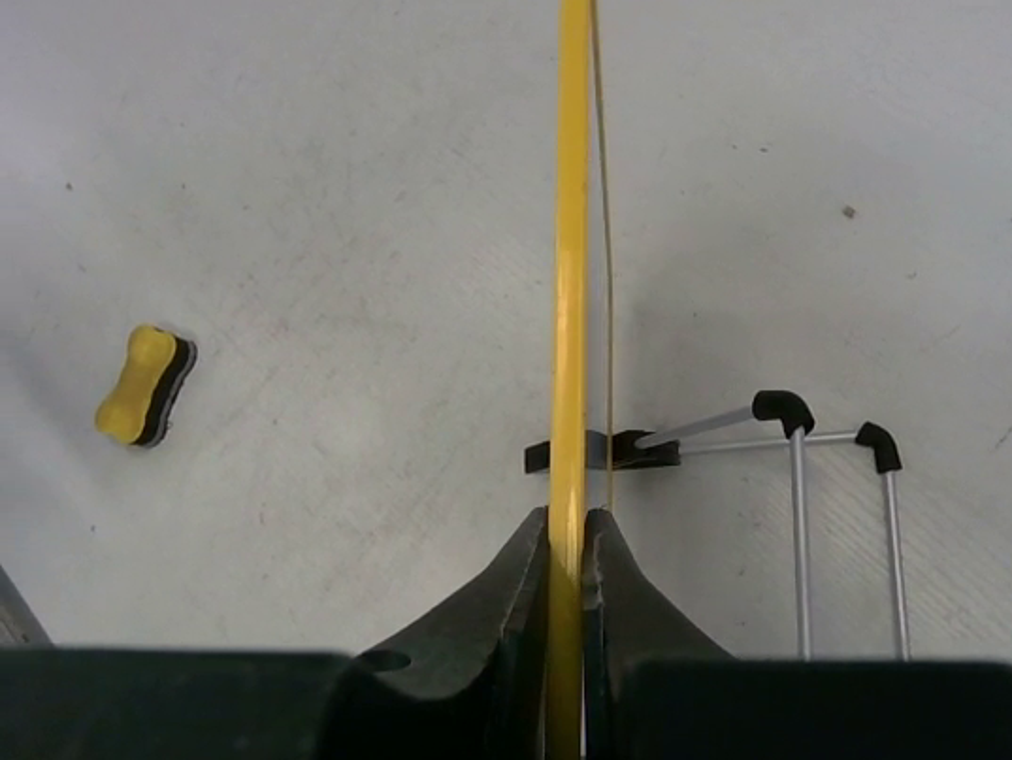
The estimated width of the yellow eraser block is 4 cm.
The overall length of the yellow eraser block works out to 7 cm.
